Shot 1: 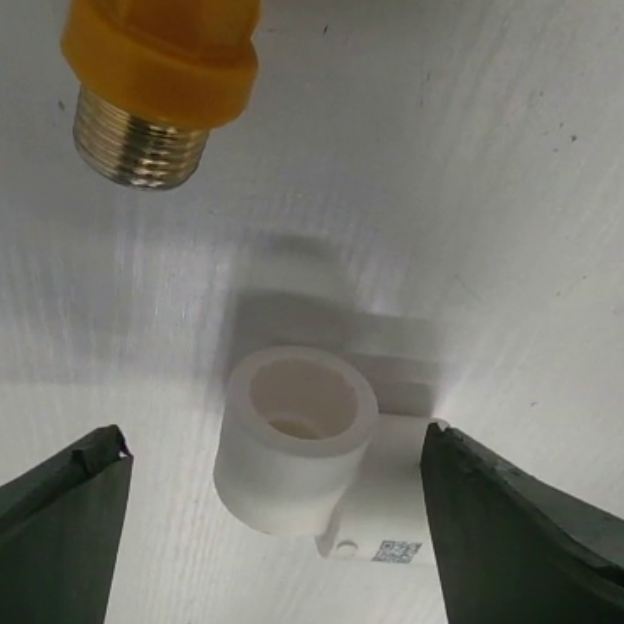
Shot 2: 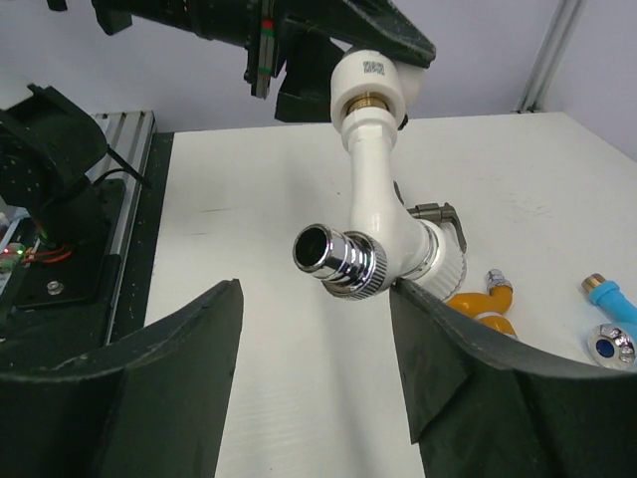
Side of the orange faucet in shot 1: left.
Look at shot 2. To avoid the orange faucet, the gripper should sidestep left.
